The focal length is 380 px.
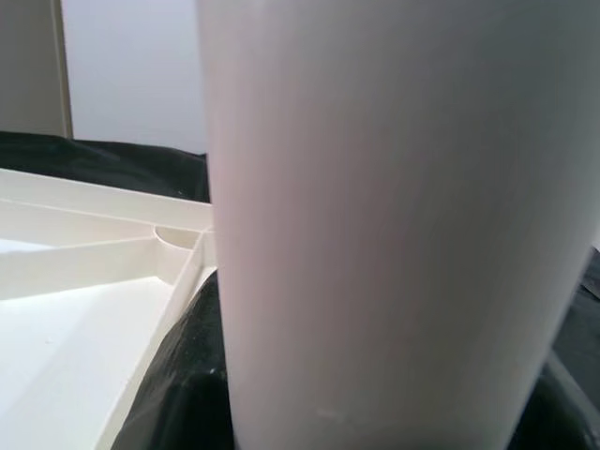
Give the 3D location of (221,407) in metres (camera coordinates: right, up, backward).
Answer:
(-0.012, -0.030, -0.060)

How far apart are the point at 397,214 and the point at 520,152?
0.056 feet

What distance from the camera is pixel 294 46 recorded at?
4.6 cm

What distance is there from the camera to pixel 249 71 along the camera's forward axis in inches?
2.03

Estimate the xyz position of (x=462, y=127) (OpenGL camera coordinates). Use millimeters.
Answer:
(20, 11, -46)

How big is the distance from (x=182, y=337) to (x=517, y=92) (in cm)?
6.1

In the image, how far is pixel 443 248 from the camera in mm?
51

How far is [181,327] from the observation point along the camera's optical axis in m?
0.068

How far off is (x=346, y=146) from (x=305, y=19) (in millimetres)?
16

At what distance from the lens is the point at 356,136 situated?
1.87 inches

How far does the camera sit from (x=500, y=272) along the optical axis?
54mm

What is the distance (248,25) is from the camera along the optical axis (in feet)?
0.160

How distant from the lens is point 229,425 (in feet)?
0.202

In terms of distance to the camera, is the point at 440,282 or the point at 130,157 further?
the point at 130,157

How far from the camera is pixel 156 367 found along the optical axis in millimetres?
62

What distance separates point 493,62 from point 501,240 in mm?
23

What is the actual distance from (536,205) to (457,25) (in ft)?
0.085

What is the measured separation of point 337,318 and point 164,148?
0.520 meters

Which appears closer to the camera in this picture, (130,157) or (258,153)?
(258,153)

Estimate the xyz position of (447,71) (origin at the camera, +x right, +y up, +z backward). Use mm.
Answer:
(17, 17, -44)

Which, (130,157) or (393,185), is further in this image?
(130,157)
